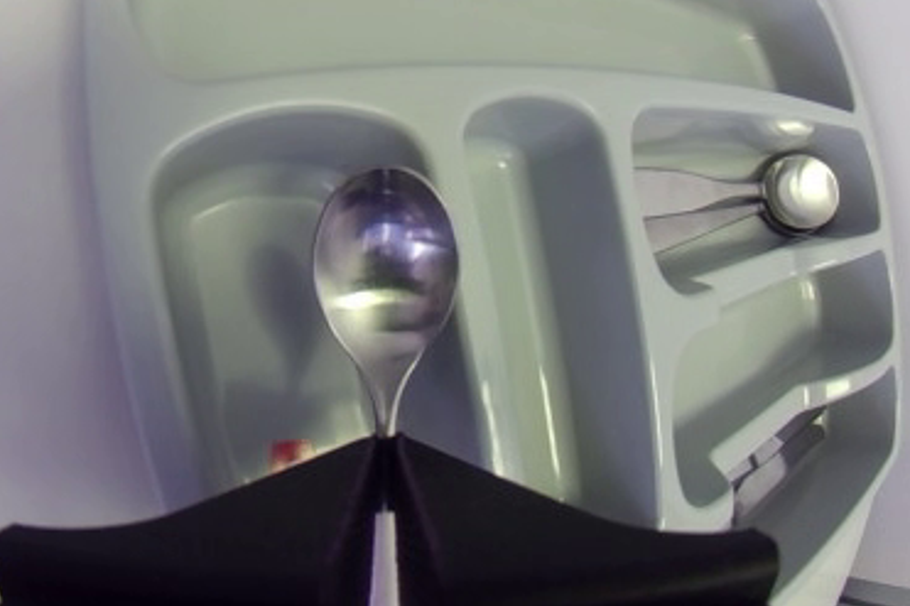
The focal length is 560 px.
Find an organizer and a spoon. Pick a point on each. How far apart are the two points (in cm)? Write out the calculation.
Organizer: pixel (160, 381), depth: about 9.8 cm
Spoon: pixel (383, 280), depth: about 9.8 cm
Difference across the image: about 4.6 cm
Depth difference = 9.8 - 9.8 = 0.0 cm
Straight-line distance = sqrt(difference across the image^2 + depth difference^2) = sqrt(4.6^2 + 0.0^2) = 4.6 cm
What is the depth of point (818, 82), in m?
0.229
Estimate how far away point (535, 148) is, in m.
0.143
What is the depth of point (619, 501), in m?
0.142
